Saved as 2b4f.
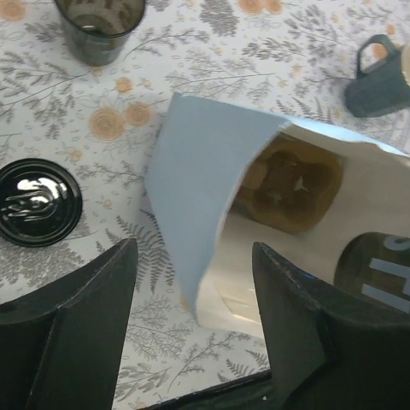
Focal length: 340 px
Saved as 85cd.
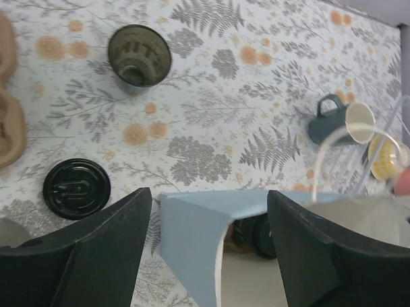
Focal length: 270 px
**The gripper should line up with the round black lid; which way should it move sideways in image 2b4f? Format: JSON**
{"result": "left"}

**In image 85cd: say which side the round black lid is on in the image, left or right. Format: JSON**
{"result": "left"}

